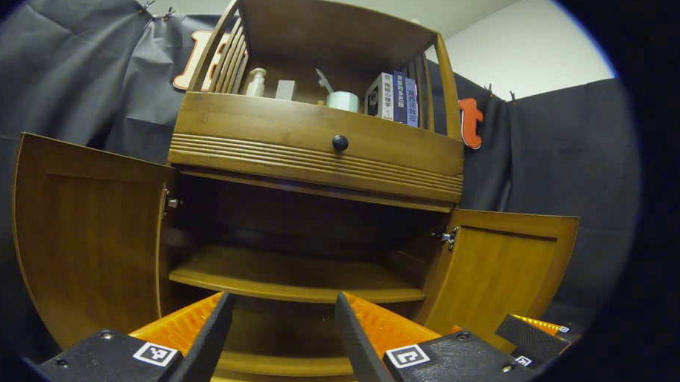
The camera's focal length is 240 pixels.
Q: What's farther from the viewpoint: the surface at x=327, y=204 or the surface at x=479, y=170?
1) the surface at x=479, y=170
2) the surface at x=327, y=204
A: 1
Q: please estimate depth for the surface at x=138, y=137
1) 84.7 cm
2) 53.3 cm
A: 2
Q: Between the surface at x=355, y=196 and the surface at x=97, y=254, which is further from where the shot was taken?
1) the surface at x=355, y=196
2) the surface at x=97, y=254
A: 1
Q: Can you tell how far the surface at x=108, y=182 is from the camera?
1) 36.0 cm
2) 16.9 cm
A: 2
